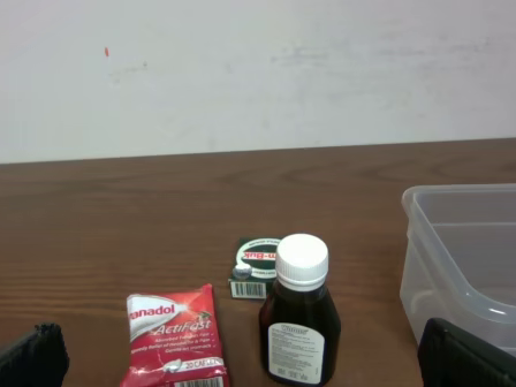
Q1. From the camera's view, the white cap at (301, 249) is on which side of the red Panadol pack: right or left?
A1. right

Q2. To put the red Panadol pack on the opposite side of the white cap at (301, 249) in the camera's view, should it be moved left or right?
A2. right

Q3. Turned upside down by a half turn, would the image show the container at (502, 259) in its right half?
A3. no

Q4. Suppose the container at (502, 259) moved straight down the image without any sideways drift. Would it end up in the right half of the frame?
A4. yes

